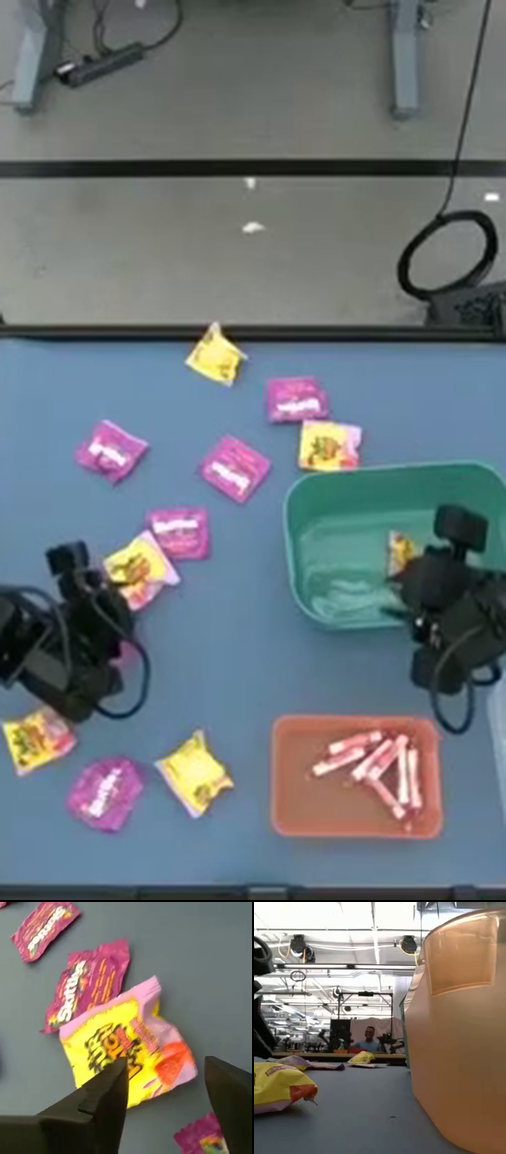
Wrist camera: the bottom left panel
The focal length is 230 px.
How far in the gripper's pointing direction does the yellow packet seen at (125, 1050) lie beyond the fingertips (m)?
0.029 meters

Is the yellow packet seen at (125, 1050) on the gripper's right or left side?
Left

